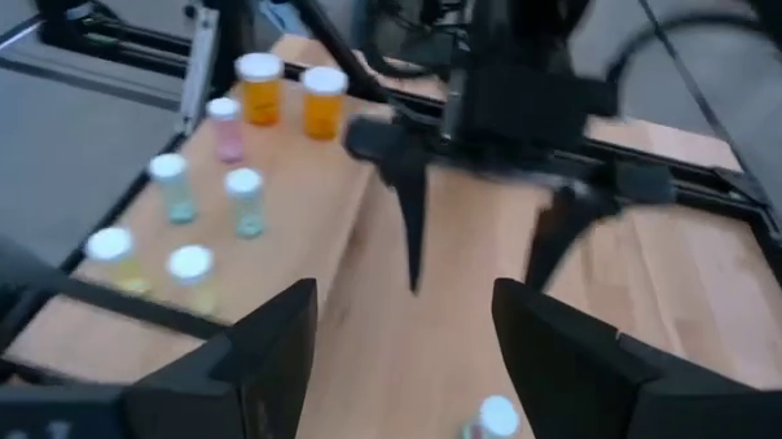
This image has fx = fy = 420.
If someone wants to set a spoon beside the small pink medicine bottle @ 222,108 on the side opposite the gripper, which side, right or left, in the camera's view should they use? left
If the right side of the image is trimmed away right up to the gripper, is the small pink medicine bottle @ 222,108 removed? no
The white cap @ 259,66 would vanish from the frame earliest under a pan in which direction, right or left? right
